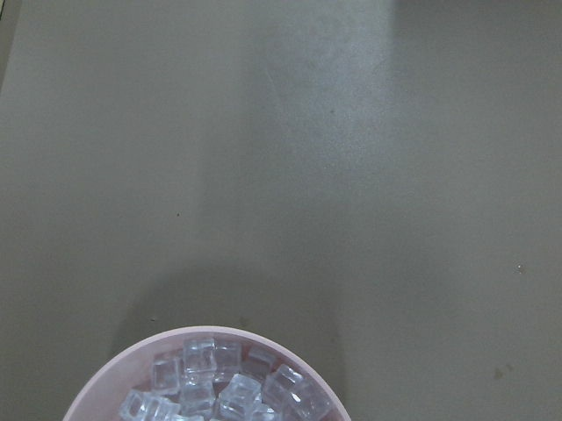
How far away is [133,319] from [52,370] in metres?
0.084

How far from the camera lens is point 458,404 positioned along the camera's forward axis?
0.322 metres

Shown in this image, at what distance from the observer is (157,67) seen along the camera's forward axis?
412mm

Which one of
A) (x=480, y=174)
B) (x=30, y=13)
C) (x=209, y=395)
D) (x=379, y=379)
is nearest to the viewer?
(x=209, y=395)

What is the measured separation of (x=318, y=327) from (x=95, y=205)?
0.237 m

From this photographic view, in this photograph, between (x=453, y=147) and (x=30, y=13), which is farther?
(x=30, y=13)

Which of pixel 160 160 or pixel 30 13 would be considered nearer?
pixel 160 160

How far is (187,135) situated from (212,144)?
1.04 inches

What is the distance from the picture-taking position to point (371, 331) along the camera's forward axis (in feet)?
1.115

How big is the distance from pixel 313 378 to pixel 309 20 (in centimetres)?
33.4

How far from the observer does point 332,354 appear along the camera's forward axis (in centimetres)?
33.9

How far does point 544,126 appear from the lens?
1.191 feet

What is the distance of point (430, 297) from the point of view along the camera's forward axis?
0.341m

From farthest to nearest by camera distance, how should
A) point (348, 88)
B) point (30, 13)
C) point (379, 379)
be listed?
point (30, 13)
point (348, 88)
point (379, 379)

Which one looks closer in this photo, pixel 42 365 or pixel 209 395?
pixel 209 395

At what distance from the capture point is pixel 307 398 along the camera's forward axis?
0.281 m

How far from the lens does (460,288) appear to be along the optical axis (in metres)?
0.341

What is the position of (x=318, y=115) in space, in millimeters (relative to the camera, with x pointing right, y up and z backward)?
(34, 89, -385)

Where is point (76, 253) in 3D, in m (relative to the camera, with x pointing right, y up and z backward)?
(-0.192, -0.041, -0.379)

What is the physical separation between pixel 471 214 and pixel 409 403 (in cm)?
16.6

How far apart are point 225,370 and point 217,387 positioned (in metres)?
0.013

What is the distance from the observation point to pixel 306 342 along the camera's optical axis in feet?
1.125

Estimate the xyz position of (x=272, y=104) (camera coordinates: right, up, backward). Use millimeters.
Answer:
(-9, 101, -392)
